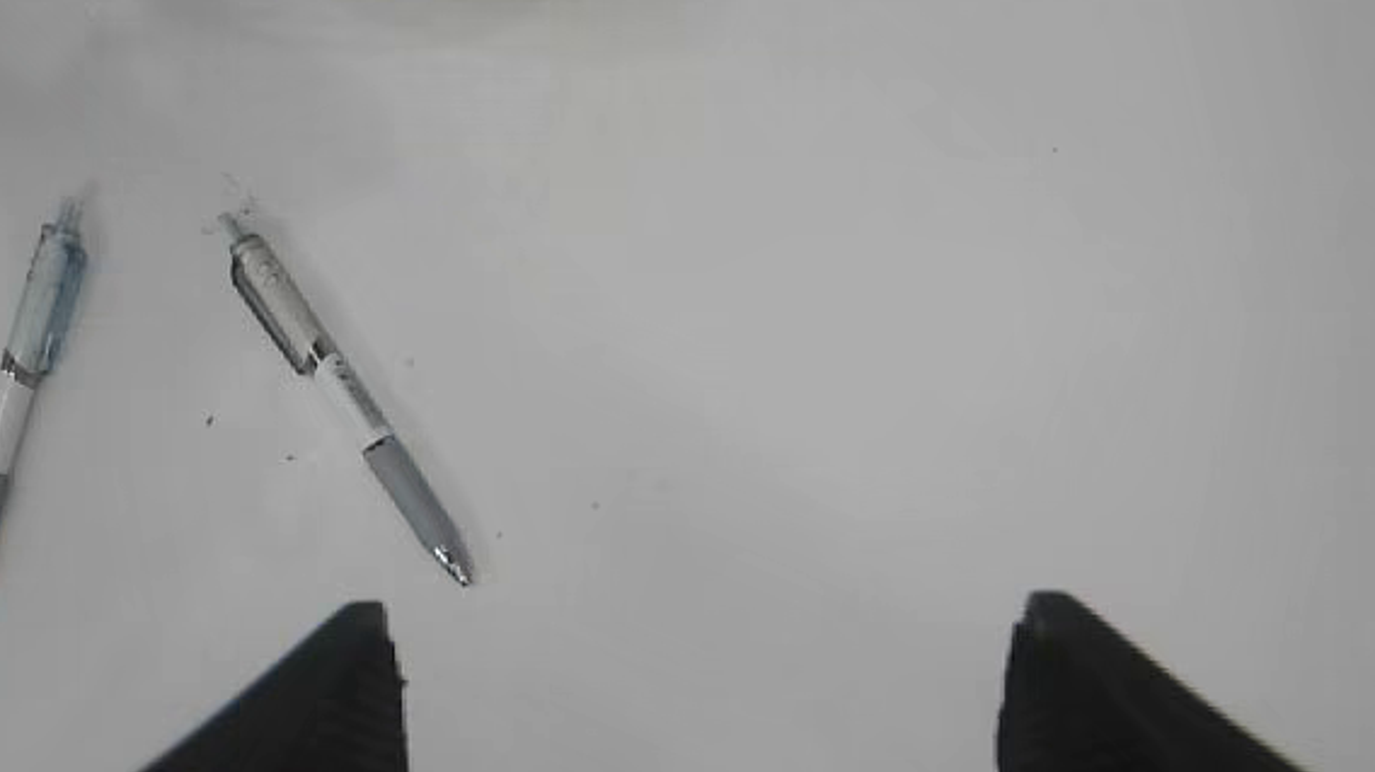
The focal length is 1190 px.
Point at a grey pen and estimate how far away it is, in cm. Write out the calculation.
Location: (260, 281)
Edge pixels: (221, 222), (470, 579)
Apparent size = √((470 − 221)² + (579 − 222)²) = 435 px
Real size ≈ 14.9 cm
Depth = focal length × real size / apparent size = 1190 × 14.9 / 435 = 40.8 cm
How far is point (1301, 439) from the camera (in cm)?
41.6
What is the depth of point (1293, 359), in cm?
41.9
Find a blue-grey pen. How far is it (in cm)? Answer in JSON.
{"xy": [56, 269], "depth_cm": 40.0}
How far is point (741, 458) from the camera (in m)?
0.41
